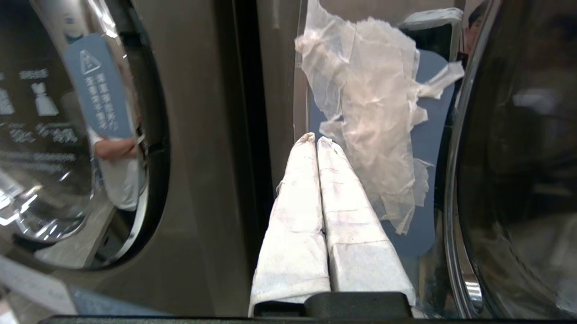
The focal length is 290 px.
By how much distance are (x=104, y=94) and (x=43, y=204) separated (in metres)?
0.282

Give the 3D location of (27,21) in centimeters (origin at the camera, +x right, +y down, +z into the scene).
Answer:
(-27.6, -15.1, 31.4)

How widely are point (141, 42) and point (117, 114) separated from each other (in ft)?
0.247

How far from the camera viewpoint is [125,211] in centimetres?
36.2

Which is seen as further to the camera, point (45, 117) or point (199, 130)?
point (45, 117)

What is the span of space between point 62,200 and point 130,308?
7.77 inches

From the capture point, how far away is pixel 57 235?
0.448 m

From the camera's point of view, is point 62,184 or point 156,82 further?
point 62,184

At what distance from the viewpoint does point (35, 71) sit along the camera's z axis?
34.5cm

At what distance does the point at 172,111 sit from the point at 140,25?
3.21 inches

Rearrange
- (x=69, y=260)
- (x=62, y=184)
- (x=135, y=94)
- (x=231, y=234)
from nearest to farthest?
(x=135, y=94), (x=231, y=234), (x=62, y=184), (x=69, y=260)

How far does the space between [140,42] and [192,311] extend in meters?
0.353

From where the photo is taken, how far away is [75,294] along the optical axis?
1.661 feet

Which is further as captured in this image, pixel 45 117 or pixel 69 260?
pixel 69 260

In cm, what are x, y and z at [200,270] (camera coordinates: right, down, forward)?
(-11.3, 13.8, 38.1)

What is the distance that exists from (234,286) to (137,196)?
0.563 ft

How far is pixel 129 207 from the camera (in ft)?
1.165

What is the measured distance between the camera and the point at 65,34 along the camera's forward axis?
10.84 inches

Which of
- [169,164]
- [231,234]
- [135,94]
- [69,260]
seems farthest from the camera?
[69,260]

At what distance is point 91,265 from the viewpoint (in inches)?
17.62

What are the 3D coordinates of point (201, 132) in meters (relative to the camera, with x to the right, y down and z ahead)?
(-0.090, -0.032, 0.309)

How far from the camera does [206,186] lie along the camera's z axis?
0.336 m

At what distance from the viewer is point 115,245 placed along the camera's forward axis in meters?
0.404
